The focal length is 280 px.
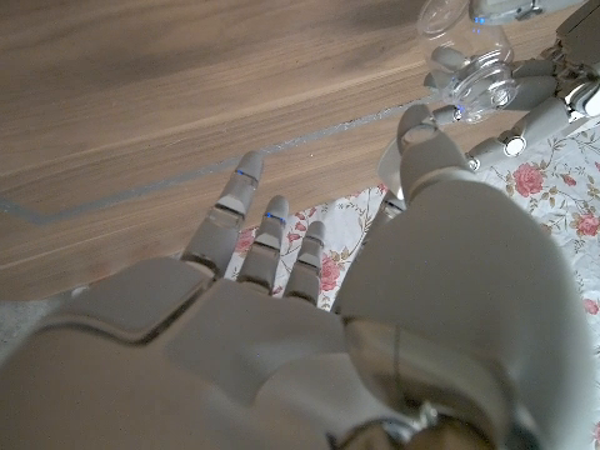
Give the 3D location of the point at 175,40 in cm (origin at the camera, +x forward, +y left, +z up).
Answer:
(23.8, 9.8, 13.7)

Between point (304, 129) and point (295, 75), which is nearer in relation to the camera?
point (295, 75)

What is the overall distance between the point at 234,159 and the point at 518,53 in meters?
0.445

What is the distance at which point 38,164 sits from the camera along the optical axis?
0.991 ft

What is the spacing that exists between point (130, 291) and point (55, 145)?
307 mm

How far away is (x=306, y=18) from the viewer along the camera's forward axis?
0.830ft

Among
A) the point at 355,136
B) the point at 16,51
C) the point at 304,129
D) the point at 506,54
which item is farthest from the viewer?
the point at 355,136

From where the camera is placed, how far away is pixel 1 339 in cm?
50.1

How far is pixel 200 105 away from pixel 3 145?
16.9 centimetres

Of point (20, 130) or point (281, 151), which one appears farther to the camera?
point (281, 151)

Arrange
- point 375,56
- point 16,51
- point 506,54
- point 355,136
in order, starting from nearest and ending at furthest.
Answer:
point 506,54, point 16,51, point 375,56, point 355,136

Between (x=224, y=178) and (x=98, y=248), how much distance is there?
0.807 feet

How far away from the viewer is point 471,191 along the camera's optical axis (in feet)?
0.219

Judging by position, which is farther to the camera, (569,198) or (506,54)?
(569,198)

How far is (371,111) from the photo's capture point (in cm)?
40.3

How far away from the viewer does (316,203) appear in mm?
643

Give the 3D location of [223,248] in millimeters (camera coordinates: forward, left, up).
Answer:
(113, 30, -9)

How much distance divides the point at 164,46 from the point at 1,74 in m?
0.110

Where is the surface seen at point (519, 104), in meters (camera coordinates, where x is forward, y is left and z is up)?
(0.201, -0.169, 0.086)

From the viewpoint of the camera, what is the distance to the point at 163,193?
413 millimetres

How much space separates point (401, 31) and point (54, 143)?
362mm

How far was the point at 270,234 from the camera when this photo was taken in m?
0.157

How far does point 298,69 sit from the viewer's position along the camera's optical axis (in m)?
0.298
